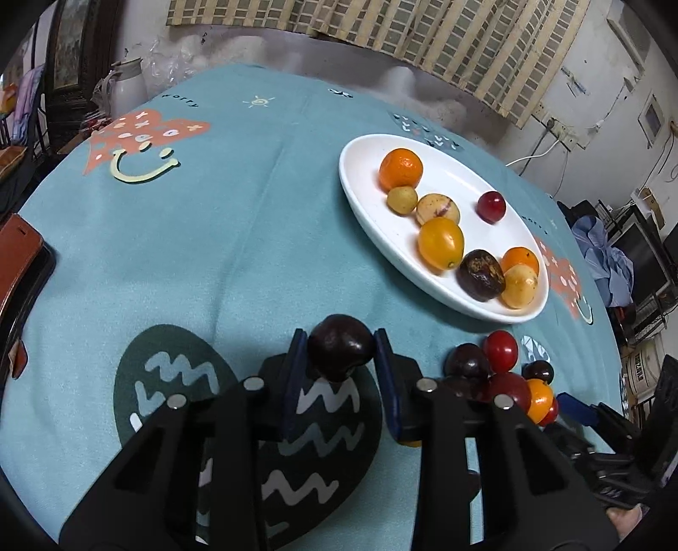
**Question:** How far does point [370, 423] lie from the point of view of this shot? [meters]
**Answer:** 0.123

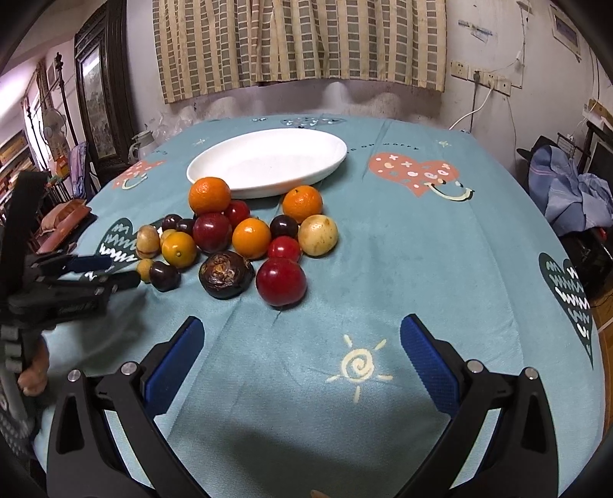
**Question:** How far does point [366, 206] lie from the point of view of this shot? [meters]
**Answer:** 0.270

